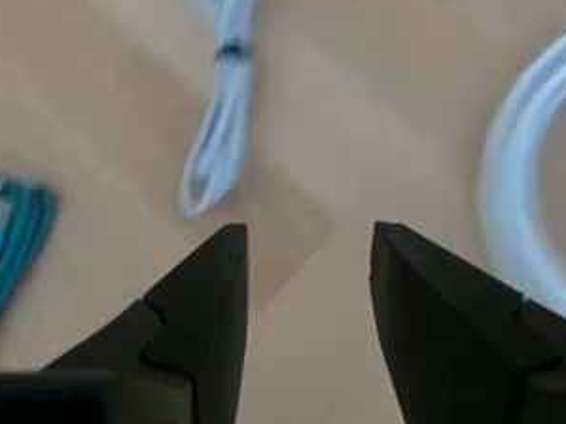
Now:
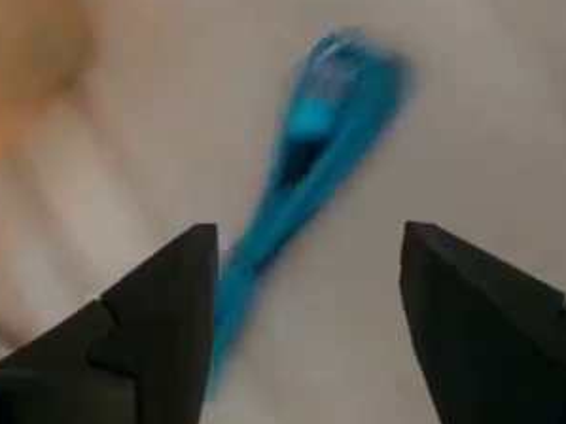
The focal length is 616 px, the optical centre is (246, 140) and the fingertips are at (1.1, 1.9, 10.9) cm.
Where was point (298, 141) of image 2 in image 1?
out of view
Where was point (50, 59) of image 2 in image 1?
out of view
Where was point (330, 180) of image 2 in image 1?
[7, 285]
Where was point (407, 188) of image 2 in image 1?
[65, 281]
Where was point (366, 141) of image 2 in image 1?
[28, 251]
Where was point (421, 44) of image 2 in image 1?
[58, 176]
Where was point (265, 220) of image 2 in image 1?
out of view
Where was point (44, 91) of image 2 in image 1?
out of view
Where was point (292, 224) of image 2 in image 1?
out of view
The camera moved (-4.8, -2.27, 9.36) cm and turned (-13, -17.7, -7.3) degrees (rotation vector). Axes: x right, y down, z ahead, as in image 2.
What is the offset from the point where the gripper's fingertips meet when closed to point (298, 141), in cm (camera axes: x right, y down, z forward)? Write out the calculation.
In image 1: out of view, so can't triangulate
Estimated depth ≈ 19.7 cm
Right of the camera = (x − centre x) × depth / focal length = (298 − 246) × 19.7 / 616 = 1.7 cm
Down from the camera = (y − centre y) × depth / focal length = (141 − 140) × 19.7 / 616 = 0.0 cm
Offset = (right, down, depth) − fingertips = (1.7, 0.0, 19.7) − (1.1, 1.9, 10.9) = (0.6, -1.9, 8.8) cm
If I closed now, would that point be between the fingertips? no
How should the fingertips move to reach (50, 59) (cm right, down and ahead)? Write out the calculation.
In image 1: out of view, so can't triangulate
Estimated depth ≈ 24.5 cm
Right of the camera = (x − centre x) × depth / focal length = (50 − 246) × 24.5 / 616 = -7.8 cm
Down from the camera = (y − centre y) × depth / focal length = (59 − 140) × 24.5 / 616 = -3.2 cm
Offset = (right, down, depth) − fingertips = (-7.8, -3.2, 24.5) − (1.1, 1.9, 10.9) = (-8.9, -5.1, 13.6) cm
If I closed now, would that point be between the fingertips? no
